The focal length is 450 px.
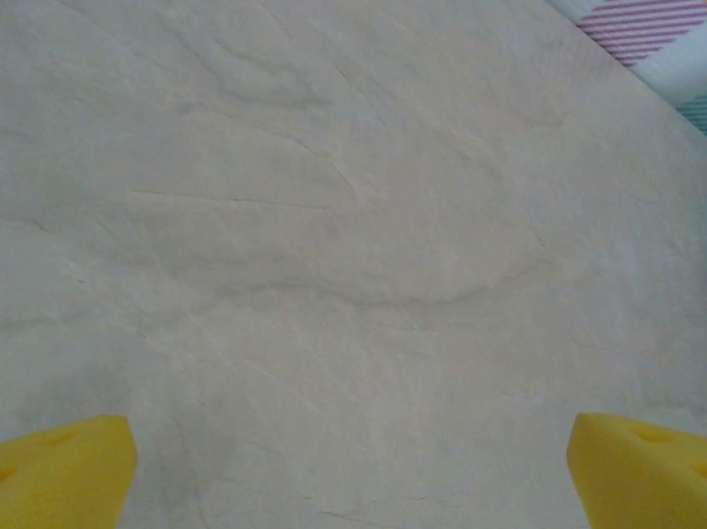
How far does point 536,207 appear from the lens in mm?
346

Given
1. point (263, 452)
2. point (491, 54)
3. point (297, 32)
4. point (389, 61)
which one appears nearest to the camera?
point (263, 452)

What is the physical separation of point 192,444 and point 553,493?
0.746 ft

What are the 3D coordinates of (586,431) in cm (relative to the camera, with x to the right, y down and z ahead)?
(4.6, 3.3, 8.8)

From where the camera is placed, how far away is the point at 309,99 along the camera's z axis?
0.27 m

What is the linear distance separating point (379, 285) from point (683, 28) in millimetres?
424

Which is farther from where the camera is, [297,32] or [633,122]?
[633,122]

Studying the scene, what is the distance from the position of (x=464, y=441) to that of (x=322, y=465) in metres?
0.09

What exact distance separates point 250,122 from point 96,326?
0.13 metres

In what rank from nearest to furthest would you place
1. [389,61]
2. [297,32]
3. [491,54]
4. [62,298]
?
[62,298], [297,32], [389,61], [491,54]

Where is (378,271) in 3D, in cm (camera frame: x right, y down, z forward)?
(1.4, 0.4, 26.0)

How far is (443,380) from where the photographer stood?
264 millimetres

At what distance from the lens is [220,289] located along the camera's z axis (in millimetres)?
213

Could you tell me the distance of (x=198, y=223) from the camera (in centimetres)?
21.5

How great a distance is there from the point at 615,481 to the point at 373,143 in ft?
0.77

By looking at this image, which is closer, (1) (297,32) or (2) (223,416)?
(2) (223,416)

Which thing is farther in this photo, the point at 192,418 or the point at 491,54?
the point at 491,54

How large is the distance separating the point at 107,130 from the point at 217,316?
0.10 metres

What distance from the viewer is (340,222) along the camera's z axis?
25.5cm

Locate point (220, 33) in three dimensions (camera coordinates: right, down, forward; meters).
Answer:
(-0.073, -0.127, 0.246)

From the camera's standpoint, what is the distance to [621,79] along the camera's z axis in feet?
1.52

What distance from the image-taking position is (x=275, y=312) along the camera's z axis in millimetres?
224

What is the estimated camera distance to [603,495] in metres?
0.08
